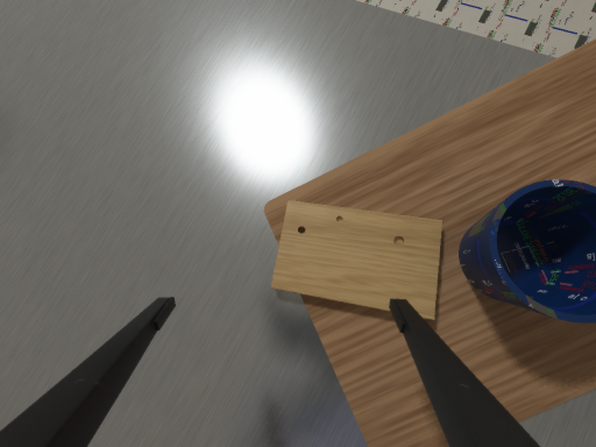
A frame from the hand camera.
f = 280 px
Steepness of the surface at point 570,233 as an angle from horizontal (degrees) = 84
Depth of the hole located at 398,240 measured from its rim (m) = 0.003
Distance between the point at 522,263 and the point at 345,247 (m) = 0.119
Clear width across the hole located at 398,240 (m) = 0.007
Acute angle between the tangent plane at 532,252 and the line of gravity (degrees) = 90
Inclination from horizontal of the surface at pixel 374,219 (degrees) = 0
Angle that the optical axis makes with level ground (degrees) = 75
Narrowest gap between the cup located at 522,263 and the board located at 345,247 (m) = 0.014
